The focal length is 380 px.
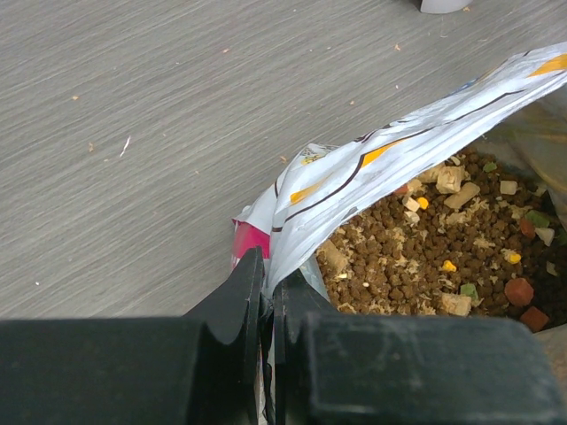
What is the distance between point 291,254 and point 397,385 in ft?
0.26

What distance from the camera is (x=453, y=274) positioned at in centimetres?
30.3

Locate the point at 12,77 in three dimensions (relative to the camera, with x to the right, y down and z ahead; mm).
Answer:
(-295, -147, 405)

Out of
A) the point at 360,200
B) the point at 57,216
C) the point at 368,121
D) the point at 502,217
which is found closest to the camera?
the point at 360,200

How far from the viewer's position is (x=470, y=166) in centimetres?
30.3

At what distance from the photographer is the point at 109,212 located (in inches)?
14.95

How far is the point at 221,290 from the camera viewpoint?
0.328 ft

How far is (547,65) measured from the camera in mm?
124

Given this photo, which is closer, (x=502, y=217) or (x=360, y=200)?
(x=360, y=200)

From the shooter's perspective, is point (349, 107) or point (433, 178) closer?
point (433, 178)

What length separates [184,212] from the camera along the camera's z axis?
387 millimetres

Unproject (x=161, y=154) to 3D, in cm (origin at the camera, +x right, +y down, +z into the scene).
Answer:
(-12.8, -6.1, 39.9)

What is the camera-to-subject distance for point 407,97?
1.446 feet

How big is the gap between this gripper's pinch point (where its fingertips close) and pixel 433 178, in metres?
0.21

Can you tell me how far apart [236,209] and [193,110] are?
121 millimetres

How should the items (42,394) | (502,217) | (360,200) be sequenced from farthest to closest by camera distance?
1. (502,217)
2. (360,200)
3. (42,394)

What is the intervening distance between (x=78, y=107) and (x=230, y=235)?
217 mm

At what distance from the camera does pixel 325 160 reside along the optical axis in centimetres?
13.7

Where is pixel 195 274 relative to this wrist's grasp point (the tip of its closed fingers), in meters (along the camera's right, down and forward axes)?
(-0.079, 0.042, 0.224)

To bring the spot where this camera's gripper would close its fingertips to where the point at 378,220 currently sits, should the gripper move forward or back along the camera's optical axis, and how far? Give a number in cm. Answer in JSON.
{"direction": "forward", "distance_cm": 15.1}

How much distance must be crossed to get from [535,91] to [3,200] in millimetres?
441

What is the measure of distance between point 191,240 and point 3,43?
31.1 cm

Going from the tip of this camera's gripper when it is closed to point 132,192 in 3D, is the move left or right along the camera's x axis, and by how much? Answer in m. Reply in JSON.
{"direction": "left", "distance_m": 0.147}

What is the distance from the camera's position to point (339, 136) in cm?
42.2

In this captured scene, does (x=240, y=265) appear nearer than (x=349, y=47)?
Yes

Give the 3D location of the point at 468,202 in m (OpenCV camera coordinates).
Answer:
(0.147, -0.008, 0.309)

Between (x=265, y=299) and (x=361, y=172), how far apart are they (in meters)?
0.05
